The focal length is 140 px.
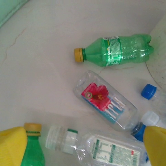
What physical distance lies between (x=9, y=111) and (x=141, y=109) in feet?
0.90

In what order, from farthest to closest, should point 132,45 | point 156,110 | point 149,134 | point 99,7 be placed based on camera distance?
point 99,7 → point 156,110 → point 132,45 → point 149,134

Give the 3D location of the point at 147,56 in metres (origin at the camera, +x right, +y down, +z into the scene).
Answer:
(0.135, -0.055, 0.284)

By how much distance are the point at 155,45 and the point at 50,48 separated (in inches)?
9.02

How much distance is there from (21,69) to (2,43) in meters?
0.08

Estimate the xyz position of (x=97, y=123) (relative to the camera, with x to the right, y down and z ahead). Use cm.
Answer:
(3.0, 8.2, 27.6)

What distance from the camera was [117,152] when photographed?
21.0cm

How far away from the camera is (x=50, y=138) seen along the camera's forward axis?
220 millimetres

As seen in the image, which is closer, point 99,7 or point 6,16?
point 6,16

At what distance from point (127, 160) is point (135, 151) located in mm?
19

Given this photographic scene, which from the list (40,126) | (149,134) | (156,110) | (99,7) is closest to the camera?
(149,134)

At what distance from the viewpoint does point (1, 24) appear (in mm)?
303

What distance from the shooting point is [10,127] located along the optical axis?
257 mm

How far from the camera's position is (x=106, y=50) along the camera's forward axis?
26.6 cm

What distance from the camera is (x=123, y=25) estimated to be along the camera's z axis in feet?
1.16

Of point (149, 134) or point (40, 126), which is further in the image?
point (40, 126)

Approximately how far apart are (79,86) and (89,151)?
10.9 cm

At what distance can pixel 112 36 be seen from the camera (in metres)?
0.34

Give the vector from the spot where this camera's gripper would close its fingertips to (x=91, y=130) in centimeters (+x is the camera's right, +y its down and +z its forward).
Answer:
(1.2, 4.3, 12.8)

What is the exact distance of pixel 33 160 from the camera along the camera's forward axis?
205 mm

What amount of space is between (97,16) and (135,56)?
158 mm

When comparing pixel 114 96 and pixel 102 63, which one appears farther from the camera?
pixel 102 63

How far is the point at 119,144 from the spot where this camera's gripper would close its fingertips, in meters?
0.15

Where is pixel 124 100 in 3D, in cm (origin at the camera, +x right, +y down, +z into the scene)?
(7.4, 3.2, 24.2)

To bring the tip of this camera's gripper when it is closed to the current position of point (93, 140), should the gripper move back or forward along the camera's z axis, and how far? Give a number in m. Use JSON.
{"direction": "forward", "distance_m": 0.121}

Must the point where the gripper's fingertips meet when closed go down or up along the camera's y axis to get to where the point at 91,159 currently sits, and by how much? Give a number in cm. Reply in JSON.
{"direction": "down", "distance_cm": 8.3}

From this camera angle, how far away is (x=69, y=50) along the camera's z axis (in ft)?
1.04
